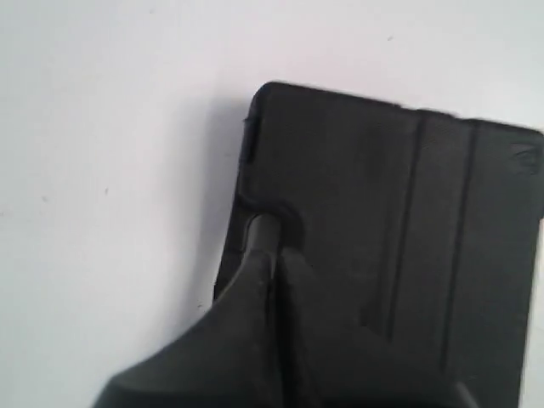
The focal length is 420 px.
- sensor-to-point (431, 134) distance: 11 inches
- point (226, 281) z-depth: 11 inches
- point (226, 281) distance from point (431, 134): 7 inches
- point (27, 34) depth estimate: 13 inches
